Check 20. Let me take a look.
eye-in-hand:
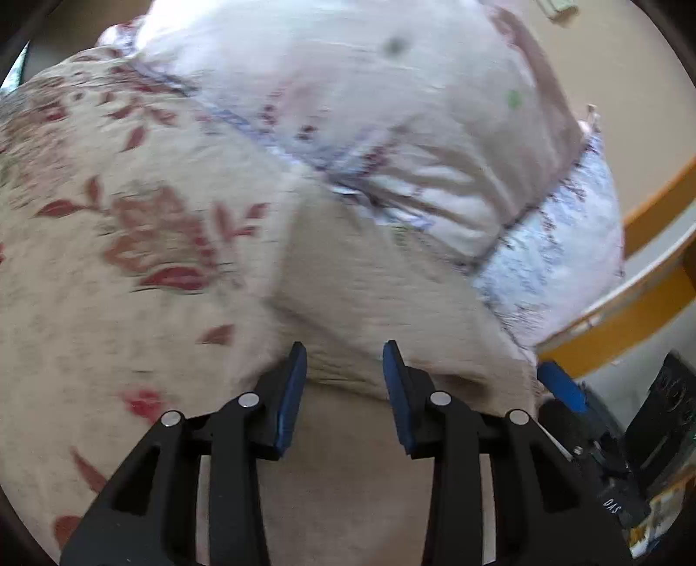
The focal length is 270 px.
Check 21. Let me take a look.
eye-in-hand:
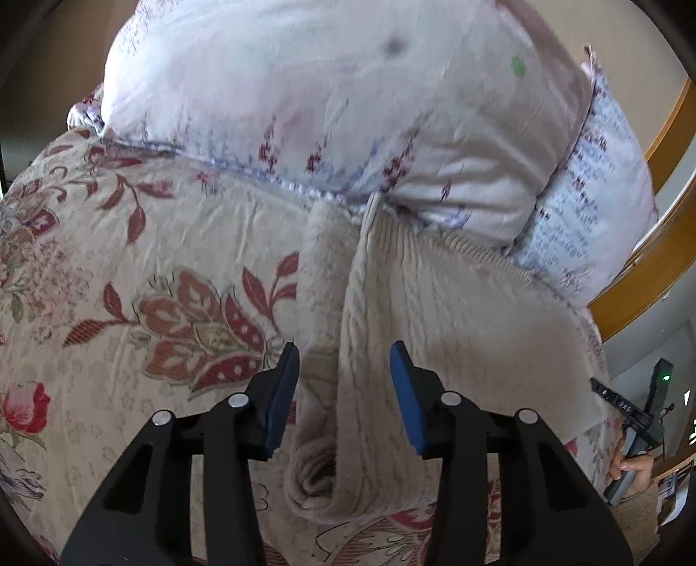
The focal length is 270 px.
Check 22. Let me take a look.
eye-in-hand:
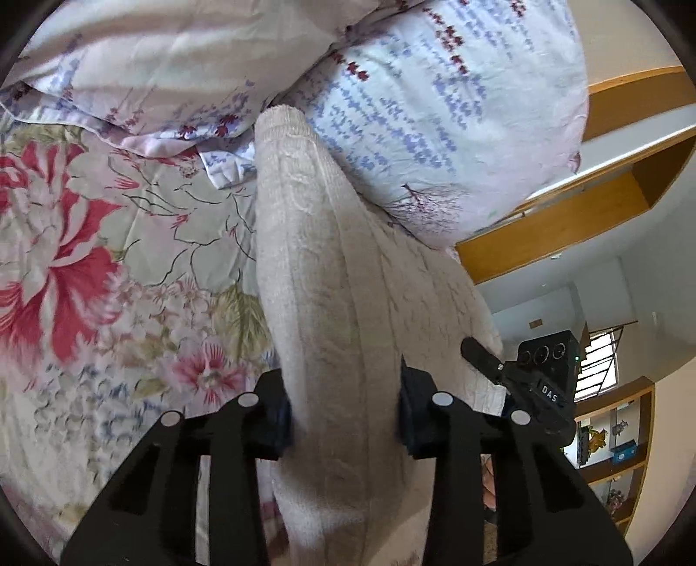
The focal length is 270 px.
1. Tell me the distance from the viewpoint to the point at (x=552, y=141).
23.4 cm.
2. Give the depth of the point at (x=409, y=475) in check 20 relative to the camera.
14.8 cm.
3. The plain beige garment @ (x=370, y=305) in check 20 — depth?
21.0 cm.
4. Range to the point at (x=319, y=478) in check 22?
7.3 cm.
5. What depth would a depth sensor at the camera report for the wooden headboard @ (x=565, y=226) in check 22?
117.8 cm.
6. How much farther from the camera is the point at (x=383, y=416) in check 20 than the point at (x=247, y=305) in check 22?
2.5 cm.
